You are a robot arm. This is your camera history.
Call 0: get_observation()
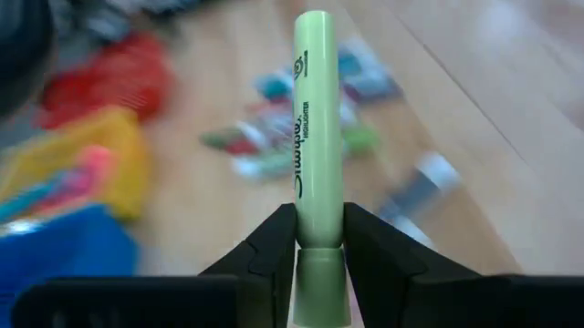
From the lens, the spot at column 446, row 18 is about 30.9 centimeters away.
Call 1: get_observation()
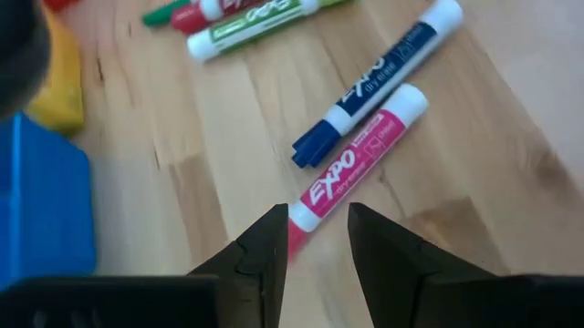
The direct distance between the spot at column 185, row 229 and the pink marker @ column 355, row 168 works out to 11.3 centimeters.
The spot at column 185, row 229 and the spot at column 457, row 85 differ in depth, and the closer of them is the spot at column 457, row 85.
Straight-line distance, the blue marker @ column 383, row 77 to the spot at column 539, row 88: 7.8 centimeters.
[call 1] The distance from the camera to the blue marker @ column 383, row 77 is 15.7 centimeters.
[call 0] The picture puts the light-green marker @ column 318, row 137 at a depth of 10.6 centimeters.
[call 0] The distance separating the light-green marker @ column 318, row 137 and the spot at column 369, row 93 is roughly 19.1 centimeters.
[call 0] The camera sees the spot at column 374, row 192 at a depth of 22.3 centimeters.
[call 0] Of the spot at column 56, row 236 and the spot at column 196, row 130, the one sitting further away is the spot at column 196, row 130.
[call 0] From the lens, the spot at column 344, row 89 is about 28.3 centimeters away.
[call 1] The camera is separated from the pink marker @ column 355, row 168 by 14.9 centimeters.
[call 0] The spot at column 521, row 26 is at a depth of 27.0 centimeters.
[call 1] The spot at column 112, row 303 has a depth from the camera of 3.6 centimeters.
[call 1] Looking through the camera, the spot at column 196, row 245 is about 18.2 centimeters away.
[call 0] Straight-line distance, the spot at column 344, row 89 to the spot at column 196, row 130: 16.8 centimeters.
